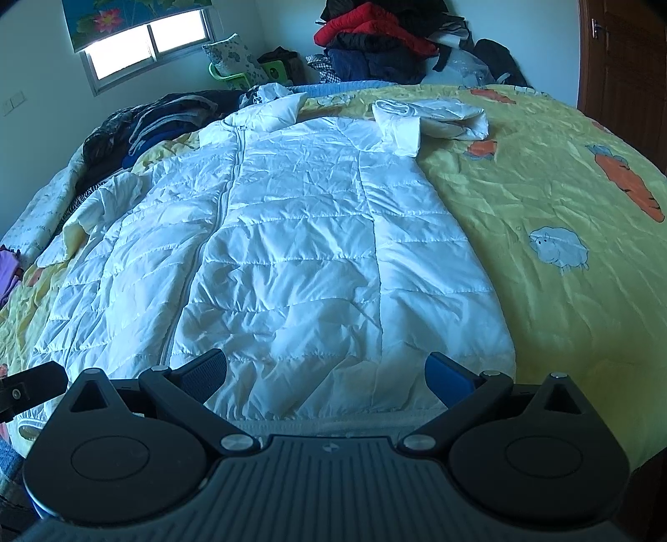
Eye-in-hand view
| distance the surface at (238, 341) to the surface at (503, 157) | 42.2 cm |
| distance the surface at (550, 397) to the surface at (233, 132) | 65.3 cm |
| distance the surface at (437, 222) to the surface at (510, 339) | 14.2 cm |
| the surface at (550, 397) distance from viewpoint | 6.6 cm |
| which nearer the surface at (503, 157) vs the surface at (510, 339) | the surface at (510, 339) |
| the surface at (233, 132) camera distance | 56.4 cm |
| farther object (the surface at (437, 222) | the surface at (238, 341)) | the surface at (437, 222) |
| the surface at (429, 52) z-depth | 134.2 cm |
